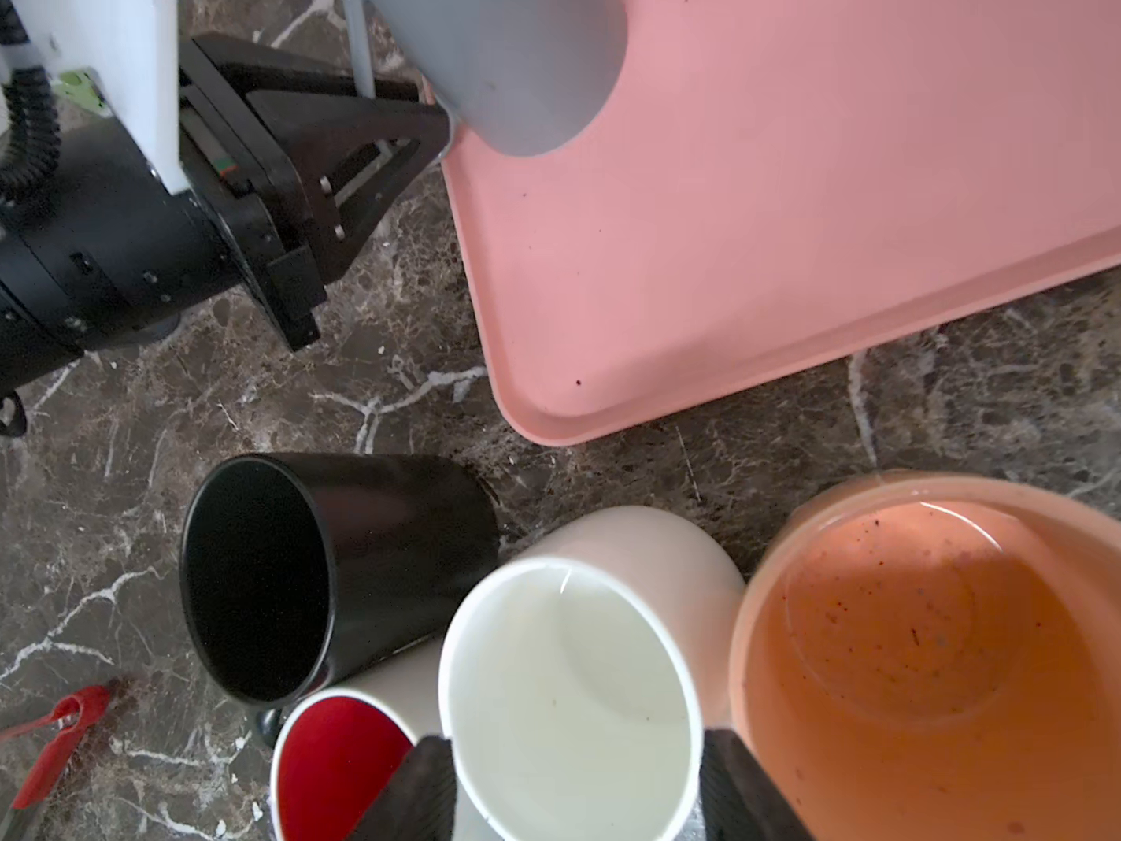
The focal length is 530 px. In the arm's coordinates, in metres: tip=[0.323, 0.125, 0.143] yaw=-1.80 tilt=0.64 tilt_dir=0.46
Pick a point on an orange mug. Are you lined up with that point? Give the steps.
Orange mug: at (970, 687)
Going straight down, the gripper lands at: (710, 595)
Gap right in the picture ≈ 0.084 m
Gap up in the picture ≈ -0.018 m
Picture right, in the arm's axes = (cos(yaw), sin(yaw)) = (cos(-1.80), sin(-1.80)) = (-0.227, -0.974)
Picture up, in the arm's axes = (-sin(yaw), cos(yaw)) = (0.974, -0.227)
Move = gap right × picture right + gap up × picture up = 0.084 × (-0.227, -0.974) + (-0.018) × (0.974, -0.227) = (-0.037, -0.078) m
Goal = tip + move = (0.323, 0.125) + (-0.037, -0.078) = (0.286, 0.047) m
Length of the move = √((-0.037)² + (-0.078)²) = 0.086 m
Lined up (within 0.02 m)? 0.086 ≥ 0.02, so no
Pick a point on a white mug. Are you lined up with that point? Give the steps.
White mug: at (568, 728)
Going straight down, the gripper lands at: (710, 595)
Gap right in the picture ≈ -0.049 m
Gap up in the picture ≈ -0.047 m
Picture right, in the arm's axes = (cos(yaw), sin(yaw)) = (cos(-1.80), sin(-1.80)) = (-0.227, -0.974)
Picture up, in the arm's axes = (-sin(yaw), cos(yaw)) = (0.974, -0.227)
Move = gap right × picture right + gap up × picture up = -0.049 × (-0.227, -0.974) + (-0.047) × (0.974, -0.227) = (-0.035, 0.058) m
Goal = tip + move = (0.323, 0.125) + (-0.035, 0.058) = (0.288, 0.183) m
Length of the move = √((-0.035)² + 0.058²) = 0.068 m
Lined up (within 0.02 m)? 0.068 ≥ 0.02, so no
